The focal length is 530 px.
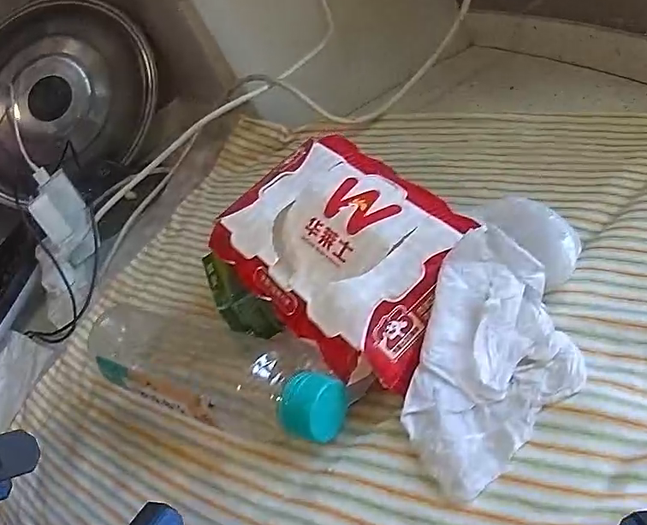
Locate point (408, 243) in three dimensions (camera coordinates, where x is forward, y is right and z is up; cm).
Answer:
(26.0, 4.2, 1.0)

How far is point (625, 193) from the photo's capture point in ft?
0.977

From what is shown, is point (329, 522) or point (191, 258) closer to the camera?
point (329, 522)

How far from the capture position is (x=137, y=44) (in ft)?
2.211

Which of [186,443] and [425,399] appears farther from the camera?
[186,443]

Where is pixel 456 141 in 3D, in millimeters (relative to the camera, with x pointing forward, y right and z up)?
(415, 105, 101)

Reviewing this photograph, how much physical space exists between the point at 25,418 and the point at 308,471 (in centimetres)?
29.7

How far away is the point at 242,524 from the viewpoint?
0.232m

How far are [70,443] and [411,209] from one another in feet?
0.943

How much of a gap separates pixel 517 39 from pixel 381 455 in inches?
19.31

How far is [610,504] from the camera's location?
15.9 centimetres

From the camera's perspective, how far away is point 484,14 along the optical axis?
0.543 metres

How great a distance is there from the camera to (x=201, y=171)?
548mm

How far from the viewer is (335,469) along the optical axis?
230 mm

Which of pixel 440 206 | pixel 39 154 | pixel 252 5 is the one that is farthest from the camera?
pixel 39 154

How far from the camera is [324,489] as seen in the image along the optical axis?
22.3 centimetres

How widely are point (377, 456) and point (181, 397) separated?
108mm

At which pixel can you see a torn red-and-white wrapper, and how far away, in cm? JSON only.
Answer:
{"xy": [344, 258], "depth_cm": 27.5}
